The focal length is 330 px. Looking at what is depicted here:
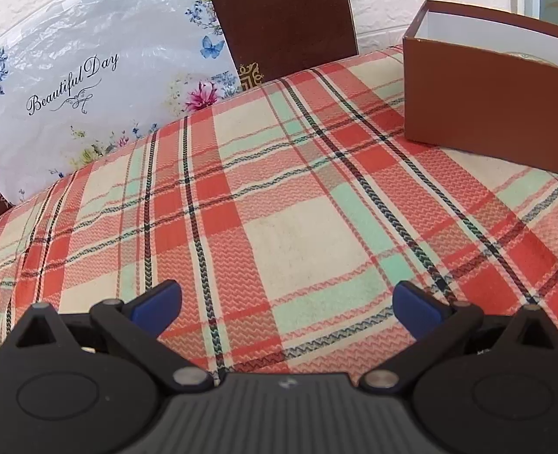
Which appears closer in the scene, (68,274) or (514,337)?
(514,337)

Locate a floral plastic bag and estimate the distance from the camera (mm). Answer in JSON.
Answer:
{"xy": [78, 75], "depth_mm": 368}

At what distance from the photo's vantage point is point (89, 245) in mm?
305

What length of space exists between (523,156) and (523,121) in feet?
0.131

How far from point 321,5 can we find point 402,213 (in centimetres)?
36.8

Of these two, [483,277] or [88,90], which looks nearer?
[483,277]

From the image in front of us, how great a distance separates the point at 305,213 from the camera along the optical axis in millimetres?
267

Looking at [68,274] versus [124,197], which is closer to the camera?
[68,274]

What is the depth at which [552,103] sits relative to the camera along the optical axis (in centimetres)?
17.7

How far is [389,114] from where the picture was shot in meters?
0.335

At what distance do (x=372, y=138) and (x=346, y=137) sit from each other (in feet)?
0.091

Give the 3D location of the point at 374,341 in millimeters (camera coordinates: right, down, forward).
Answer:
(58, 70, 183)

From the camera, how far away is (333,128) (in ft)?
1.116

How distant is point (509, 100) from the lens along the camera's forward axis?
20.2 cm

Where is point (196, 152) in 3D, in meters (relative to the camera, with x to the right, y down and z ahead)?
(-0.098, -0.087, 0.368)

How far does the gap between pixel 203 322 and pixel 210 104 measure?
362mm

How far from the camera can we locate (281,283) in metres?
0.228

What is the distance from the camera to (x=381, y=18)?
469mm
